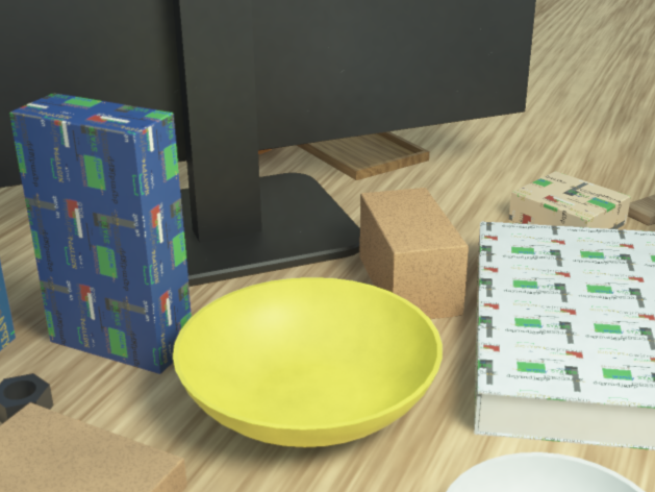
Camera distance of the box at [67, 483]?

50.4 cm

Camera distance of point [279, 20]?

74.8 cm

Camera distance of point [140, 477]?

50.7 cm

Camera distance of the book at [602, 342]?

60.3 cm

